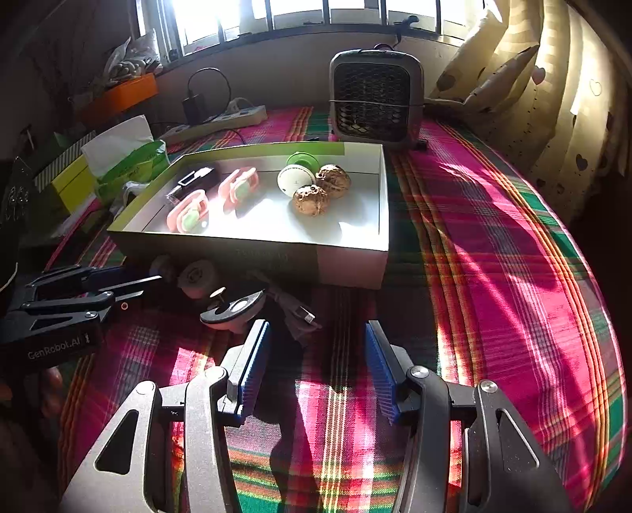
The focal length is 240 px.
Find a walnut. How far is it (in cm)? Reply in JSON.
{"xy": [310, 200], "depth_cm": 18.1}
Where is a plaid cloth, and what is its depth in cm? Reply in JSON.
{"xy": [490, 291], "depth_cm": 13.7}
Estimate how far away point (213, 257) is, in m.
0.153
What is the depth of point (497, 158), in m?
0.277
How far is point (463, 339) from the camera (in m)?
0.119
